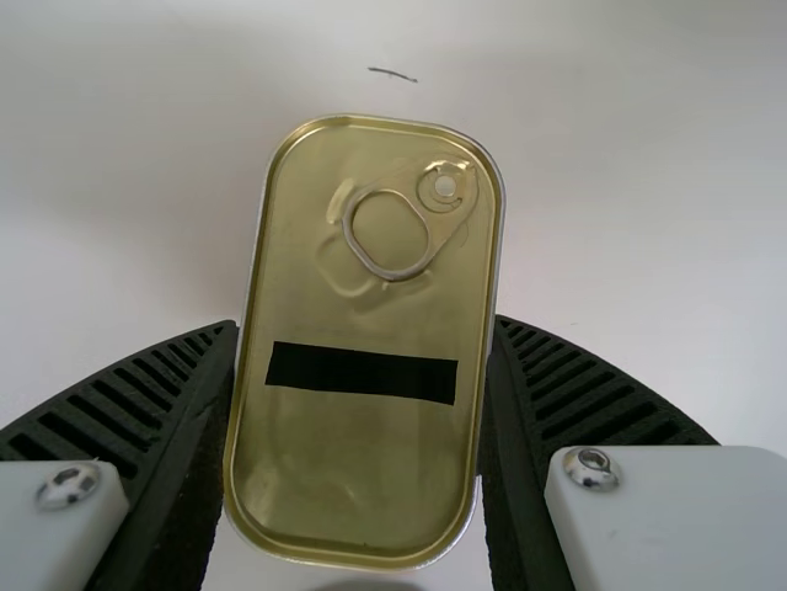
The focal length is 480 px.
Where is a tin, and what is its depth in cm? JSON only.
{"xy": [357, 467], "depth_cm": 11.0}
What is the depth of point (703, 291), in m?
0.261
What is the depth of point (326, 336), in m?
0.113
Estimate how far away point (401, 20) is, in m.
0.216
